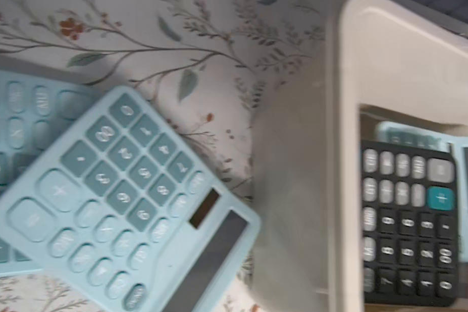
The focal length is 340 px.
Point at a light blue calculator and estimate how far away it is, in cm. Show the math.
Position in the image: (119, 213)
Edge pixels: (49, 147), (220, 297)
Size in pixels = √((220 - 49)² + (297 - 147)²) = 227 px
Actual size ≈ 14.5 cm
Distance from the camera = focal length × actual size / size in pixels = 340 × 14.5 / 227 = 21.7 cm
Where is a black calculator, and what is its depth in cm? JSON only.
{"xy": [408, 192], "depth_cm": 26.5}
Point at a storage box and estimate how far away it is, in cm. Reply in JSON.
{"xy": [392, 63], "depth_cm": 25.3}
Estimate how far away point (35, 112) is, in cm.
21.8
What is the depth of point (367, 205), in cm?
25.4
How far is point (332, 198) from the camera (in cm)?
17.7
